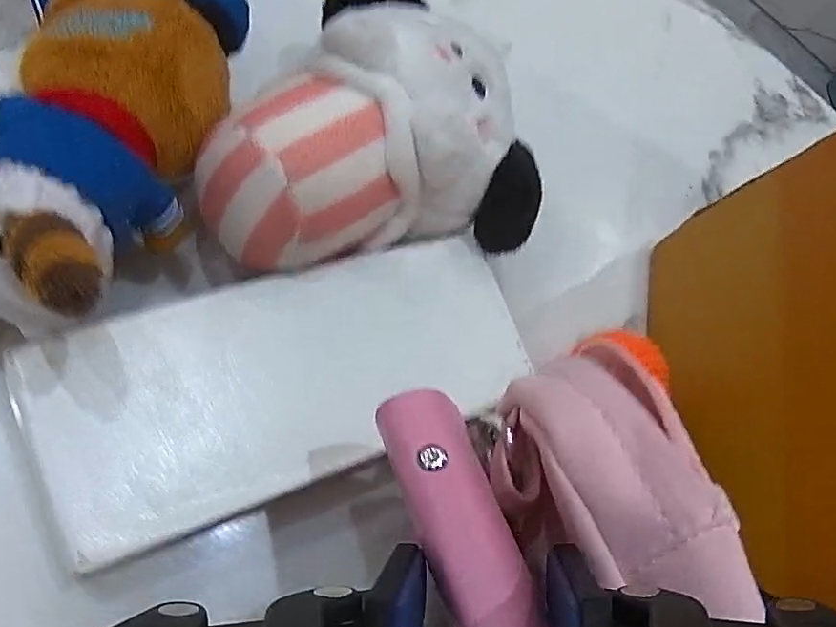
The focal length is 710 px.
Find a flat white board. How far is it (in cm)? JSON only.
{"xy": [223, 415], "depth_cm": 16.6}
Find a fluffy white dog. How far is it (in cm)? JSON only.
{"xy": [414, 129], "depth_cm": 18.3}
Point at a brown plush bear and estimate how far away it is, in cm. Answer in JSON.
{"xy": [98, 138], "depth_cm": 14.2}
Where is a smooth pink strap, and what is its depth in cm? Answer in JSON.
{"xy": [462, 520], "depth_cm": 13.5}
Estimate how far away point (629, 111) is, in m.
0.344
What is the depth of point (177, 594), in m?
0.172
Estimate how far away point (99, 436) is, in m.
0.148
